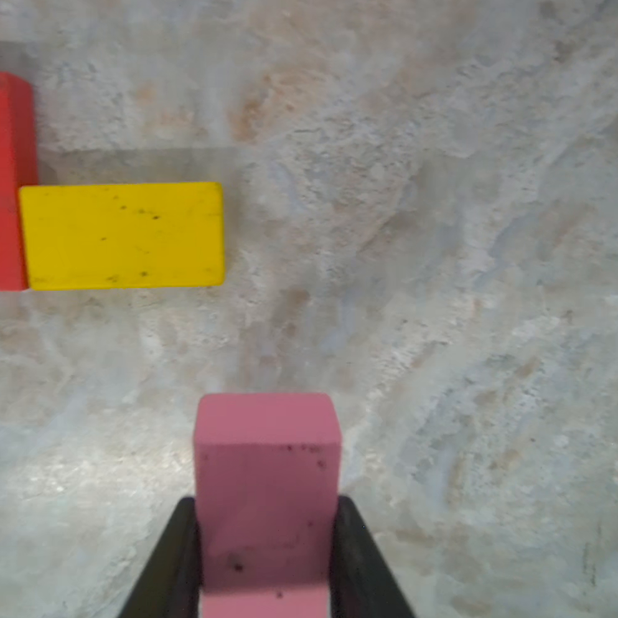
Operator: Counting objects from the left edge of the photo, would the yellow block near (132,233) be counted before the pink wooden block near (265,439)?
Robot: yes
Operator: If the image is cropped to the columns between its right edge and the yellow block near (132,233)'s center, is the pink wooden block near (265,439)'s center inside the crop?
Robot: yes
Operator: If the camera's view of one object were obstructed by the other after lining them up, which would be getting obstructed, the yellow block near (132,233) or the pink wooden block near (265,439)?
Robot: the yellow block
